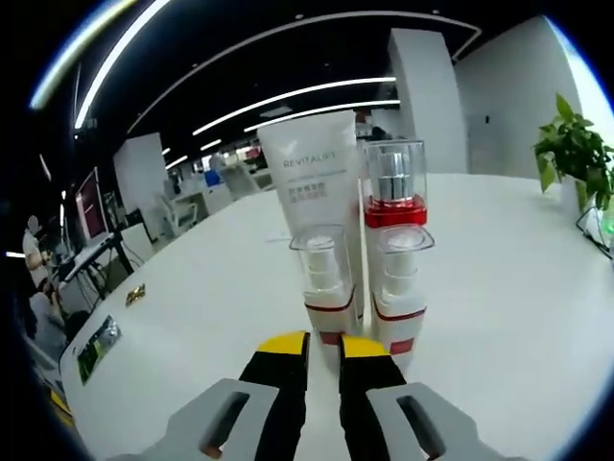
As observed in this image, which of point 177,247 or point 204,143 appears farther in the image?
point 204,143

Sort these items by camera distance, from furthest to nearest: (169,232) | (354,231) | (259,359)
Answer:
(169,232) > (354,231) > (259,359)

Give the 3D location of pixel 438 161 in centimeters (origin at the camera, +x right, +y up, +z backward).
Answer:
(149.5, 99.6, -210.2)

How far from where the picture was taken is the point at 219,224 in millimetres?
646

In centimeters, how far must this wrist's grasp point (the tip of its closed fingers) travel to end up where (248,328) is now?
13.3

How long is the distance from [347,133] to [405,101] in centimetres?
281.4

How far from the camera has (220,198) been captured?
2.350m

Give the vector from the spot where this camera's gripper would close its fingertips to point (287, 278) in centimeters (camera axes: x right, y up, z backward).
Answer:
(-6.0, 0.1, -16.6)

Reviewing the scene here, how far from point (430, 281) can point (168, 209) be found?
3.159 meters

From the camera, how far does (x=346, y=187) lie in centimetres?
11.6

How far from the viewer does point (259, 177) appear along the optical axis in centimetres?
230.0

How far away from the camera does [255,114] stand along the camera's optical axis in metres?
4.068

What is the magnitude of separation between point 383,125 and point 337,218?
522.3cm

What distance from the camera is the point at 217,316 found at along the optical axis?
23.4 centimetres

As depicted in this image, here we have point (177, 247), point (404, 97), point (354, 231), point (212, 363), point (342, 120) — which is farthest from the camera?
point (404, 97)

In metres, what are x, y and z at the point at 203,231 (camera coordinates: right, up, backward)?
(-0.389, 0.030, -0.599)

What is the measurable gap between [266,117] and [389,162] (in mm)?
5154

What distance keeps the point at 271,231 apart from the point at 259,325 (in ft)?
0.949

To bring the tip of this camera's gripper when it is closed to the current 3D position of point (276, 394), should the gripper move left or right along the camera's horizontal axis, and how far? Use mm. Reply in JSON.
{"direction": "left", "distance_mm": 26}

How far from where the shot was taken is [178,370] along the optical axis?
0.498 feet

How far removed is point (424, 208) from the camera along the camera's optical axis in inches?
3.99

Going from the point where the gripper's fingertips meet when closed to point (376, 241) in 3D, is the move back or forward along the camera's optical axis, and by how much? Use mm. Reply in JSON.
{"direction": "back", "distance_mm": 19}

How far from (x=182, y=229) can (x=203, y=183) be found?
2.415 feet

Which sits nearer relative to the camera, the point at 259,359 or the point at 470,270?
the point at 259,359

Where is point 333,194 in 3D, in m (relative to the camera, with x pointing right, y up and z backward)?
(0.008, 0.027, -0.117)

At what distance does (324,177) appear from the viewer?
4.45 inches

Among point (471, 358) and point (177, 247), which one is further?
point (177, 247)
